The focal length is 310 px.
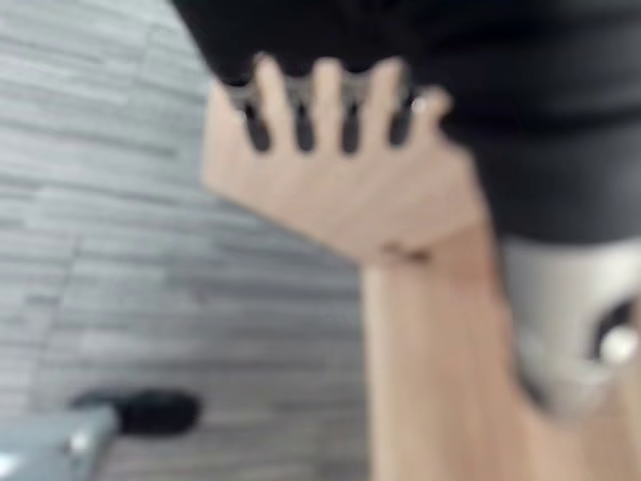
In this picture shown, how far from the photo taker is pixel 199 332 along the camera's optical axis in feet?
1.62

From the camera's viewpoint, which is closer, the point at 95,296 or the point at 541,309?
the point at 541,309

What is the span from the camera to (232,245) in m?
0.57

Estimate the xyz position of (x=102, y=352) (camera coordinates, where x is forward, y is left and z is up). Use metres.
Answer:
(0.437, 0.312, -0.130)

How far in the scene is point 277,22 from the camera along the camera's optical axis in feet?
0.23

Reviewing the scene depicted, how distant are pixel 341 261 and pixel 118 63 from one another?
0.60 meters

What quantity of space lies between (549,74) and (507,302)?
0.231ft

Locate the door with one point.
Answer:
[430, 362]

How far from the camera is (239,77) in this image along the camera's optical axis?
92 millimetres

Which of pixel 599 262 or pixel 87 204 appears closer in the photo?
pixel 599 262

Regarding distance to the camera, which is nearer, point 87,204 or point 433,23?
point 433,23

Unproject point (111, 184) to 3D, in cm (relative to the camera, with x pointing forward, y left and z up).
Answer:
(53.2, 36.5, 12.5)

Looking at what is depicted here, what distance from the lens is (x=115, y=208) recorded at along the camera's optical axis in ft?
1.70

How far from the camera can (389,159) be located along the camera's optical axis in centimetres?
35.0

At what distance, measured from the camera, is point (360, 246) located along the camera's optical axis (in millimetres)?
575

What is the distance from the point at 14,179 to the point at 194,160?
26.8cm

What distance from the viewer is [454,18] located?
0.07m

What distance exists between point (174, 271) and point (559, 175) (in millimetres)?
538
